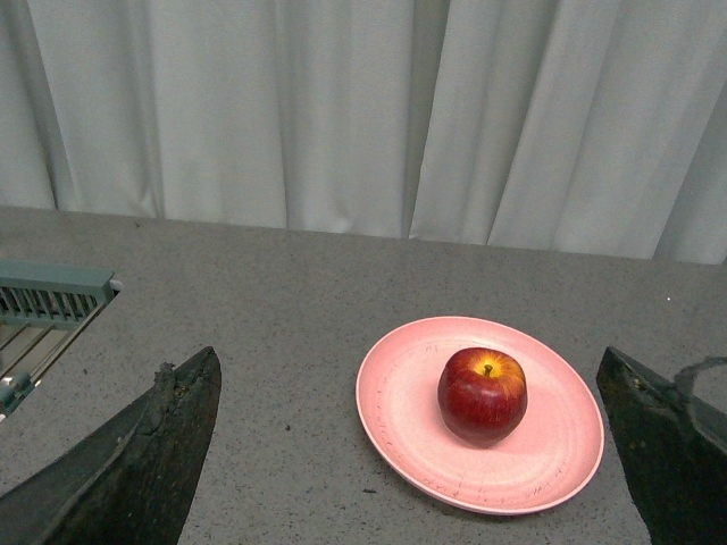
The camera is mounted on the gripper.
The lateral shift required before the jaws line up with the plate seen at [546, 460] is 15 cm right.
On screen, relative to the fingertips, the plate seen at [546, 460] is lower.
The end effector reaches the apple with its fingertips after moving 9 cm right, 20 cm down and 20 cm forward.
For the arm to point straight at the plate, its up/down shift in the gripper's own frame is 27 cm down.
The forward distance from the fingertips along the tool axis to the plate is 19 cm.
